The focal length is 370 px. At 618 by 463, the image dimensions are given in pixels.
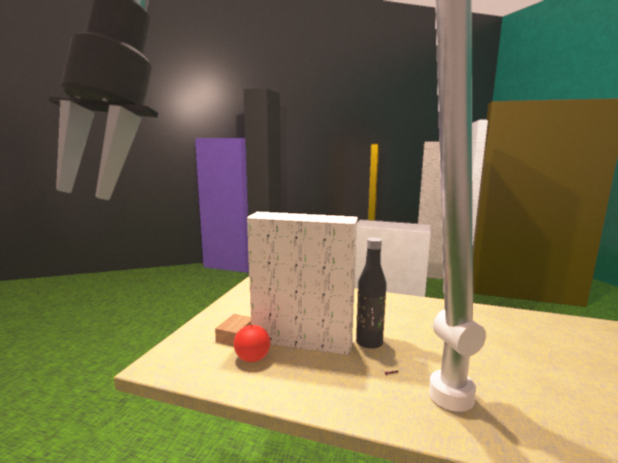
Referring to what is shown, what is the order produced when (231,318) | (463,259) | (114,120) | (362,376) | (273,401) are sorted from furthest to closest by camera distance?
1. (231,318)
2. (362,376)
3. (273,401)
4. (463,259)
5. (114,120)

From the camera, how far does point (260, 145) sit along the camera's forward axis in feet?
8.980

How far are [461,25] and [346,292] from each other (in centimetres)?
47.5

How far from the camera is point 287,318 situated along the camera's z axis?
2.509 ft

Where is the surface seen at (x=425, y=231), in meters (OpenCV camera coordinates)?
(0.698, -0.003, 2.206)

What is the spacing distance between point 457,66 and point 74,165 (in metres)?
0.465

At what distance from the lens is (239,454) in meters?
1.414

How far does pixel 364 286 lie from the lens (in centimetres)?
75.0

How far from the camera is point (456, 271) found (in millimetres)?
547

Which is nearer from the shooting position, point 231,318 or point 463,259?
point 463,259

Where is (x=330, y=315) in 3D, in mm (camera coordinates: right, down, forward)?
(44, 170, 741)

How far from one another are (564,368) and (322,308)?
481 mm

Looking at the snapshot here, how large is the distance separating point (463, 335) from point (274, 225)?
38.3cm

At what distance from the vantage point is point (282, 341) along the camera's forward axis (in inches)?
30.73

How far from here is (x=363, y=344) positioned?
2.557 ft

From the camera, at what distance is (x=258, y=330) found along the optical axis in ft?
2.358

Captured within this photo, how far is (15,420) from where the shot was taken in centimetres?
158.2

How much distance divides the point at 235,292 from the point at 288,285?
36.0 cm

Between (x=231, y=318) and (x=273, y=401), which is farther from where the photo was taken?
(x=231, y=318)

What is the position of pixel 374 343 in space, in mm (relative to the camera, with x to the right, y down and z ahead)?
(137, 237, 774)

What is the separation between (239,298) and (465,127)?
73.8cm

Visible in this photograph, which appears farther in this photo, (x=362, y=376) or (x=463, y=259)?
(x=362, y=376)

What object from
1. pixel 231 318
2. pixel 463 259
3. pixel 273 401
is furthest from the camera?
pixel 231 318
